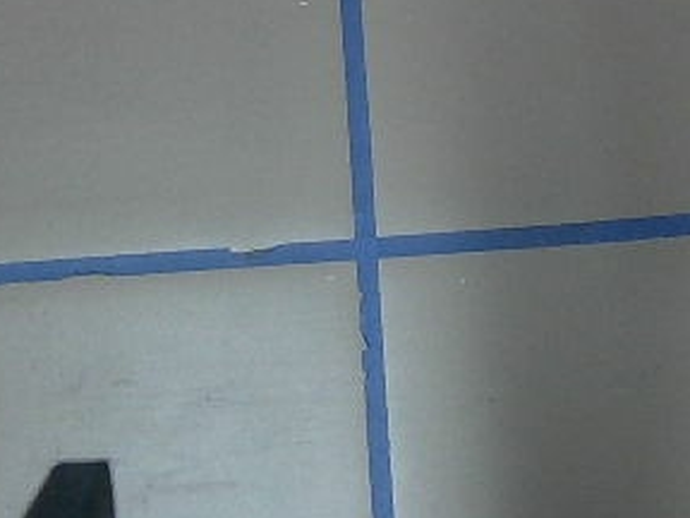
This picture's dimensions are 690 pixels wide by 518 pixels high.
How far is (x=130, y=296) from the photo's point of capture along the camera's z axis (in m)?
0.525

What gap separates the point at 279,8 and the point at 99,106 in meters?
0.096

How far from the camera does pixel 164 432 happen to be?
20.63 inches

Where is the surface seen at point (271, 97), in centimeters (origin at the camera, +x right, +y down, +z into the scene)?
(-3.4, -7.5, 51.6)

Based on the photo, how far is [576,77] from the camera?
1.644 ft

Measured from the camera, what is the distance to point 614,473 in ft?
1.648

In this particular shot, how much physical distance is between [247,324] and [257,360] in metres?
0.017

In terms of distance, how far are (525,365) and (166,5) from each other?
0.769 feet

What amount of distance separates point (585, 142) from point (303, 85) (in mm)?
131

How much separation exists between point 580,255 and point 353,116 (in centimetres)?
12.1

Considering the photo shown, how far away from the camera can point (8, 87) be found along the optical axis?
52.9cm

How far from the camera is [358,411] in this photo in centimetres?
51.4

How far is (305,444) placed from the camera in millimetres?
517

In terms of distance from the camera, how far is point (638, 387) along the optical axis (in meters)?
0.500

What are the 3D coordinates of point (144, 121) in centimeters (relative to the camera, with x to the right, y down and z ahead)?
(-9.3, -6.4, 52.3)

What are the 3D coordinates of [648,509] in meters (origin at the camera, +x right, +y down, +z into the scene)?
(0.135, 0.111, 0.501)

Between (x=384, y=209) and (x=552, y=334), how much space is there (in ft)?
0.309

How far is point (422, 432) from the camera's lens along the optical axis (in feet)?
1.677
